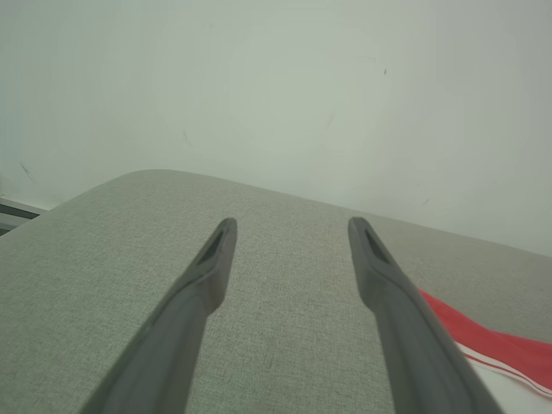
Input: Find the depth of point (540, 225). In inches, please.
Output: It's roughly 23.7 in from the lens.
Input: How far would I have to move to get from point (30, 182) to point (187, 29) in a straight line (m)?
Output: About 0.607 m apart.
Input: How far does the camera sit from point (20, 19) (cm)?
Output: Approximately 59.9 cm.
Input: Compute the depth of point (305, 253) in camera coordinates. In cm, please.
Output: Somewhere near 32.7 cm.
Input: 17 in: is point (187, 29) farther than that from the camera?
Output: yes
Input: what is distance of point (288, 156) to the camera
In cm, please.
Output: Approximately 63.2 cm.
